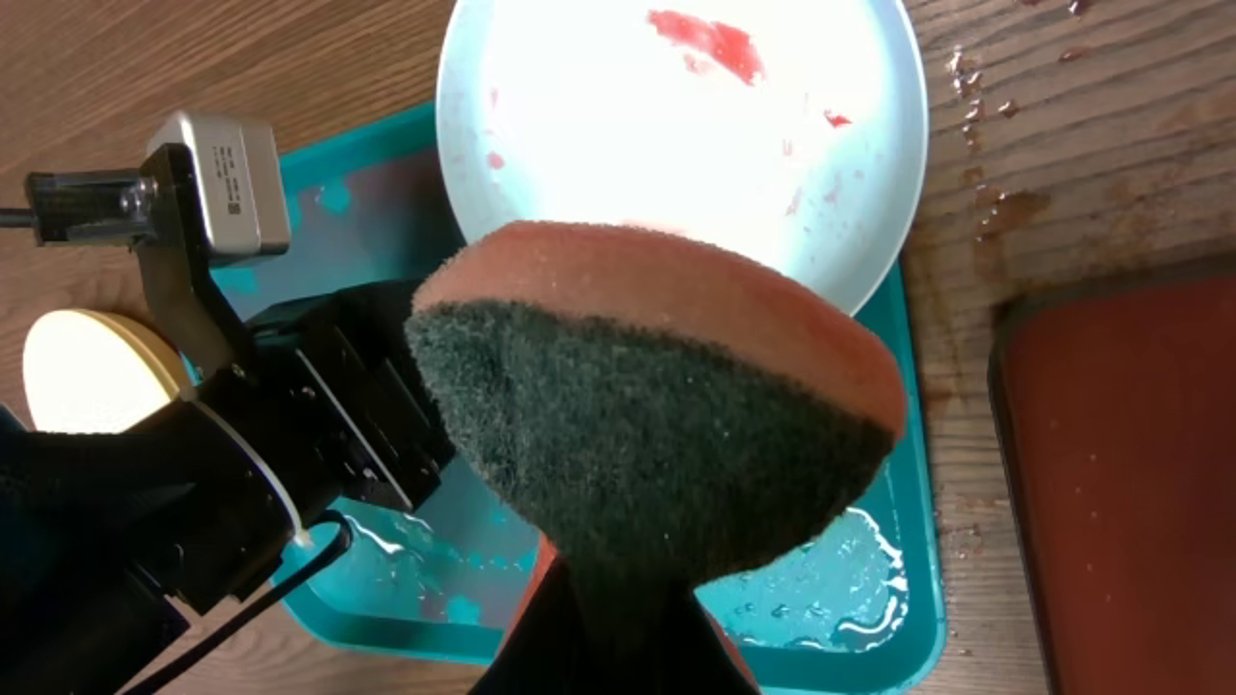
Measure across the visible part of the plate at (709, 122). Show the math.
Actual span ≈ 18.6 cm
Edge pixels: (443, 157), (924, 157)
Apparent span = 924 − 443 = 481 px
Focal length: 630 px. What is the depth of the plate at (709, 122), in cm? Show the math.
Depth = focal length × actual span ÷ apparent span = 630 × 18.6 ÷ 481 = 24.4 cm
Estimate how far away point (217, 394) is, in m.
0.188
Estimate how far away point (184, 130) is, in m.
0.178
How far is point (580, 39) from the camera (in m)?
0.243
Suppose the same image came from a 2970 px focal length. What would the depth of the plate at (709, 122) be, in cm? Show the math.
Depth = focal length × actual span ÷ apparent span = 2970 × 18.6 ÷ 481 = 114.8 cm
